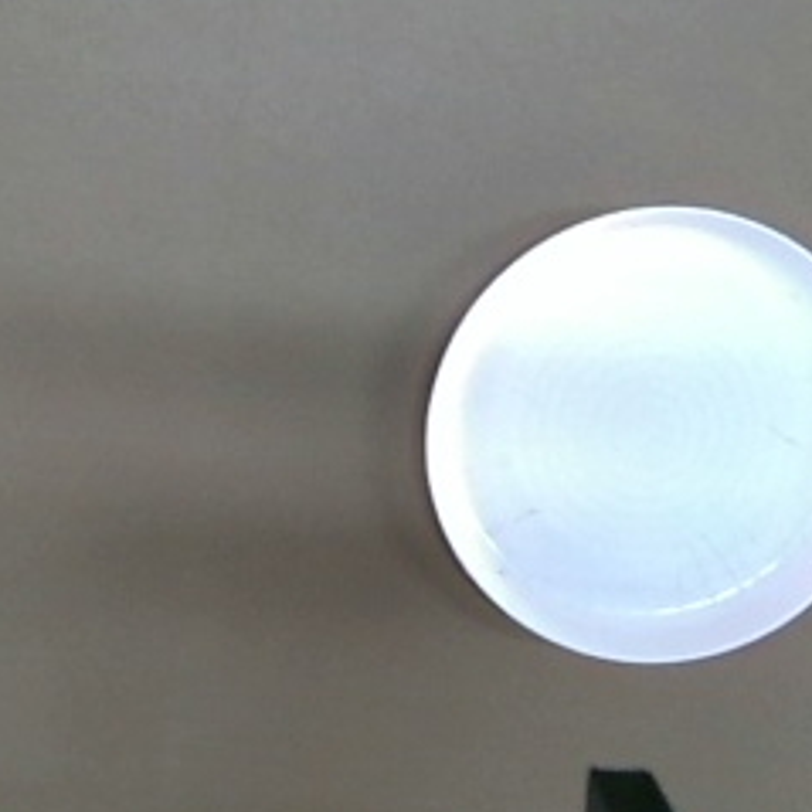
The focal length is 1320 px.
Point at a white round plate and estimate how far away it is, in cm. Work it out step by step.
Position in the image: (664, 392)
Edges: (662, 208), (662, 660)
Size in pixels = 660 - 208 = 452 px
Actual size ≈ 18.3 cm
Depth = focal length × actual size / size in pixels = 1320 × 18.3 / 452 = 53.4 cm
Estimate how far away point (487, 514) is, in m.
0.528
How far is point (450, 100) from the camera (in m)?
0.514
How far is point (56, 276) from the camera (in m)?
0.525
